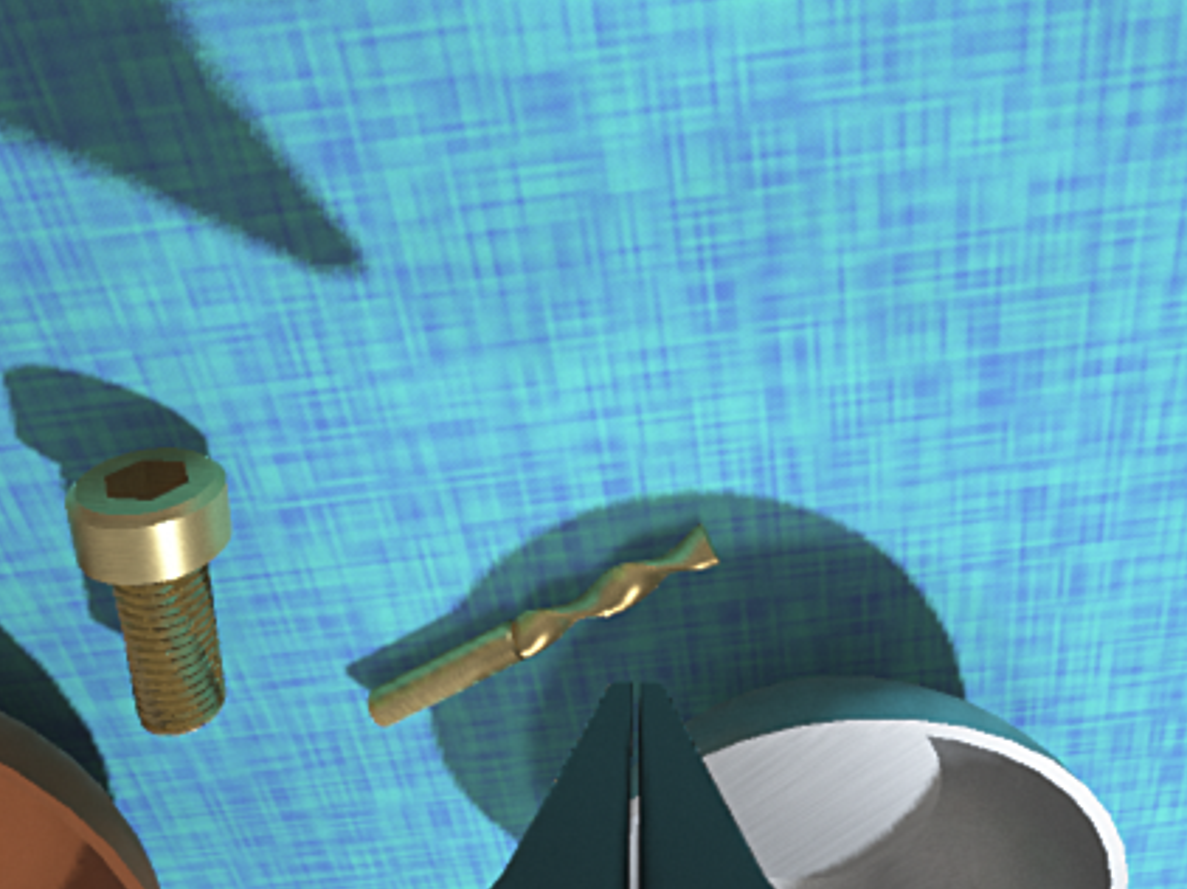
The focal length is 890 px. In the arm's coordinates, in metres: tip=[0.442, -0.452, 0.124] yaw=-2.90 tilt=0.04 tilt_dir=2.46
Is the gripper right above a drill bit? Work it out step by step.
Drill bit: at (533, 631)
Going straight down, the gripper lands at: (632, 468)
Offset right in the picture: about -0.020 m
Offset up in the picture: about -0.035 m
Picture right, in the arm's axes = (cos(yaw), sin(yaw)) = (cos(-2.90), sin(-2.90)) = (-0.971, -0.239)
Picture up, in the arm's axes = (-sin(yaw), cos(yaw)) = (0.239, -0.971)
Move = offset right * picture right + offset up * picture up = -0.020 * (-0.971, -0.239) + (-0.035) * (0.239, -0.971) = (0.011, 0.039) m
Goal = tip + move = (0.442, -0.452) + (0.011, 0.039) = (0.453, -0.413) m
Distance to move = sqrt(0.011^2 + 0.039^2) = 0.041 m
Lined up (within 0.02 m)? 0.041 >= 0.02, so no
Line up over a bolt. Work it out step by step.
Bolt: at (150, 558)
Going straight down, the gripper lands at: (632, 468)
Offset right in the picture: about -0.080 m
Offset up in the picture: about -0.003 m
Picture right, in the arm's axes = (cos(yaw), sin(yaw)) = (cos(-2.90), sin(-2.90)) = (-0.971, -0.239)
Picture up, in the arm's axes = (-sin(yaw), cos(yaw)) = (0.239, -0.971)
Move = offset right * picture right + offset up * picture up = -0.080 * (-0.971, -0.239) + (-0.003) * (0.239, -0.971) = (0.077, 0.022) m
Goal = tip + move = (0.442, -0.452) + (0.077, 0.022) = (0.519, -0.430) m
Distance to move = sqrt(0.077^2 + 0.022^2) = 0.080 m
Already lined up (within 0.02 m)? 0.080 >= 0.02, so no
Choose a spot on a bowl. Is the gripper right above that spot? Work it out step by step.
Bowl: at (915, 848)
Going straight down, the gripper lands at: (632, 468)
Offset right in the picture: about 0.068 m
Offset up in the picture: about -0.102 m
Picture right, in the arm's axes = (cos(yaw), sin(yaw)) = (cos(-2.90), sin(-2.90)) = (-0.971, -0.239)
Picture up, in the arm's axes = (-sin(yaw), cos(yaw)) = (0.239, -0.971)
Move = offset right * picture right + offset up * picture up = 0.068 * (-0.971, -0.239) + (-0.102) * (0.239, -0.971) = (-0.090, 0.083) m
Goal = tip + move = (0.442, -0.452) + (-0.090, 0.083) = (0.352, -0.369) m
Distance to move = sqrt((-0.090)^2 + 0.083^2) = 0.122 m
Lined up (within 0.02 m)? 0.122 >= 0.02, so no
